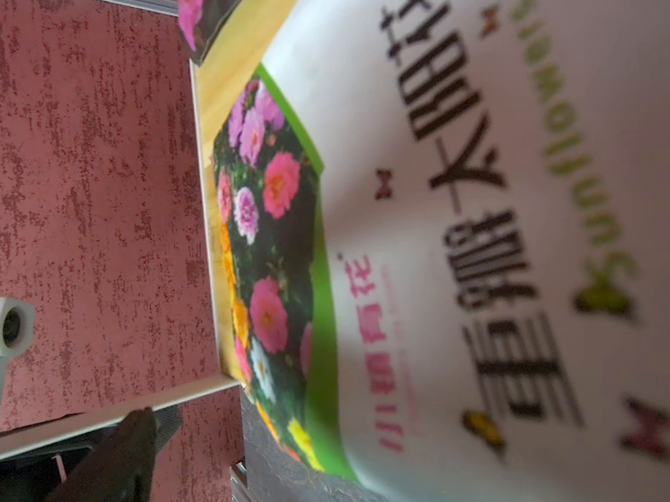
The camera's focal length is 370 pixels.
**Question:** Looking at this photo, what's the depth of pixel (210, 458), in millimeters? Tell me briefly.
**Answer:** The camera is separated from pixel (210, 458) by 597 millimeters.

**Question:** Next: pixel (118, 361) or pixel (35, 445), which is closer to the camera? Tell me briefly.
**Answer:** Depth-wise, of pixel (118, 361) and pixel (35, 445), the nearer is pixel (35, 445).

**Question:** distance from camera to pixel (52, 39), in millimeters? Tell me briefly.
**Answer:** The distance between the lens and pixel (52, 39) is 446 millimeters.

**Question:** How far off is pixel (267, 187) from whoever took this picture, in millimeters? Answer in a sentence.
**Answer:** The distance between the camera and pixel (267, 187) comes out to 100 millimeters.

**Question:** Pixel (40, 348) closer than 900 millimeters to the lens? Write 1 for yes and 0 for no.
**Answer:** 1

**Question:** i need the depth for pixel (97, 476)
I need it in millimeters. Answer in a sentence.
**Answer:** The estimated depth of pixel (97, 476) from the camera is 68 millimeters.

**Question:** Tell me how far it is between pixel (267, 187) and pixel (35, 445). I need it in millimeters. Answer in a sentence.
**Answer:** Taking depth into account, pixel (267, 187) and pixel (35, 445) are 144 millimeters apart.

**Question:** how far is it pixel (210, 458) to pixel (52, 39)
I need it in millimeters. Answer in a sentence.
**Answer:** Taking depth into account, pixel (210, 458) and pixel (52, 39) are 638 millimeters apart.

